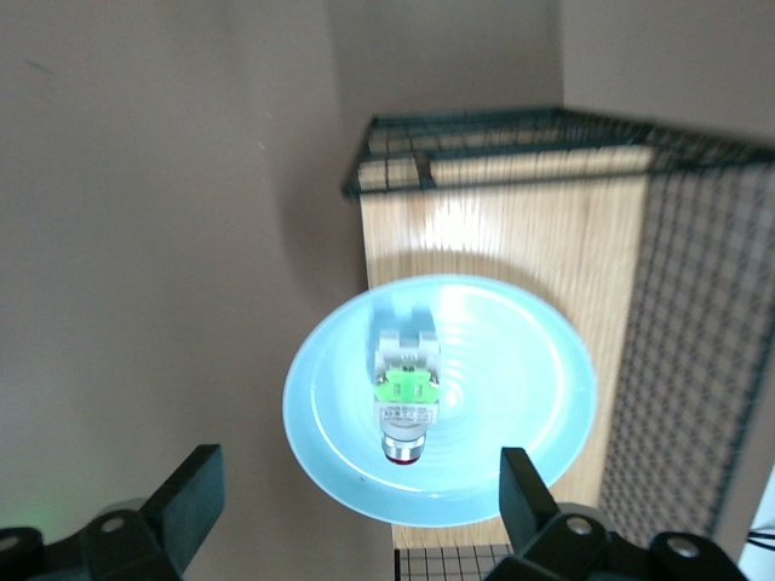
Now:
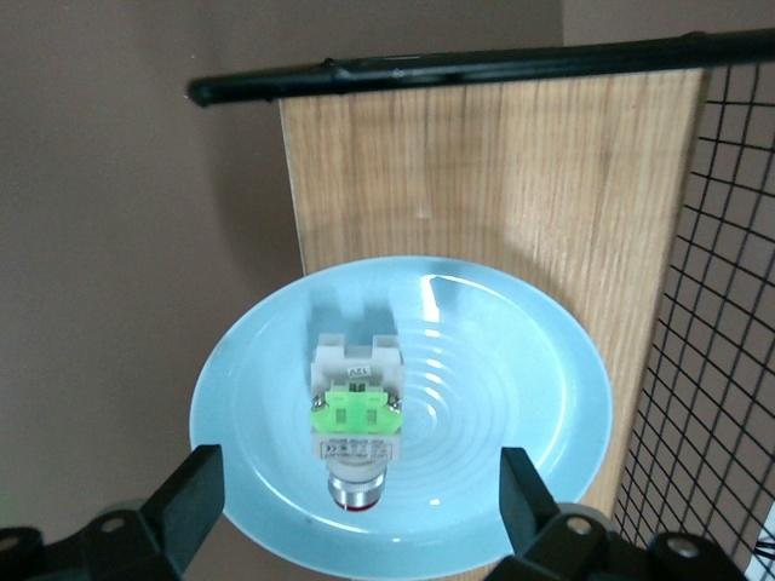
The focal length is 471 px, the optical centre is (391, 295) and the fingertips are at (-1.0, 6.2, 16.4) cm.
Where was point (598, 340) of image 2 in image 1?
[586, 338]
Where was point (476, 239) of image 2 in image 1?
[494, 263]
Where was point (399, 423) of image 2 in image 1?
[438, 396]
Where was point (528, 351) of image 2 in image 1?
[533, 346]
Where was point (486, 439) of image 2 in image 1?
[501, 414]
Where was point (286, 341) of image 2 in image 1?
[353, 337]
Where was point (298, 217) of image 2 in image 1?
[367, 250]
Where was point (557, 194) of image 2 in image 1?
[552, 231]
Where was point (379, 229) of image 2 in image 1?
[424, 256]
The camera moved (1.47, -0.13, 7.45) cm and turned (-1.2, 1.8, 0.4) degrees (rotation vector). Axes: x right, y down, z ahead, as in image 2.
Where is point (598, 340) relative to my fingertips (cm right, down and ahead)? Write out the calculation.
Match in image 1: (586, 338)
Lens distortion: small
Corrected for the turn = (586, 338) rotated by (1.2, -1.8, -0.4) degrees = (569, 326)
Disparity in x = 569 - 598 = -29 px
Pixels from centre = 569 - 391 = 178 px
Depth = (focal length * move right - pixels from centre * move ahead) / disparity = (471 * 1.47 - 178 * 7.45) / (-29) = (692.37 - 1326.1) / (-29) = -633.73 / (-29) = 21.9 cm
Right of the camera = (x - centre x) * depth / focal length = (598 - 391) * 21.9 / 471 = 9.6 cm
Down from the camera = (y - centre y) * depth / focal length = (340 - 295) * 21.9 / 471 = 2.1 cm
Offset = (right, down, depth) - fingertips = (9.6, 2.1, 21.9) - (-1.0, 6.2, 16.4) = (10.6, -4.1, 5.5) cm
If I closed now, would that point be between the fingertips? no
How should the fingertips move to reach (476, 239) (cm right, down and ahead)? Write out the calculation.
Match in image 1: (494, 263)
Lens distortion: small
Corrected for the turn = (494, 263) rotated by (1.2, -1.8, -0.4) degrees = (478, 253)
Disparity in y = 253 - 239 = 14 px
Pixels from centre = 253 - 295 = -42 px
Depth = (focal length * move down - pixels from centre * move ahead) / disparity = (471 * (-0.13) - (-42) * 7.45) / 14 = (-61.23 - (-312.9)) / 14 = 251.67 / 14 = 18.0 cm
Right of the camera = (x - centre x) * depth / focal length = (476 - 391) * 18.0 / 471 = 3.2 cm
Down from the camera = (y - centre y) * depth / focal length = (239 - 295) * 18.0 / 471 = -2.1 cm
Offset = (right, down, depth) - fingertips = (3.2, -2.1, 18.0) - (-1.0, 6.2, 16.4) = (4.2, -8.3, 1.6) cm
If I closed now, would that point be between the fingertips? no
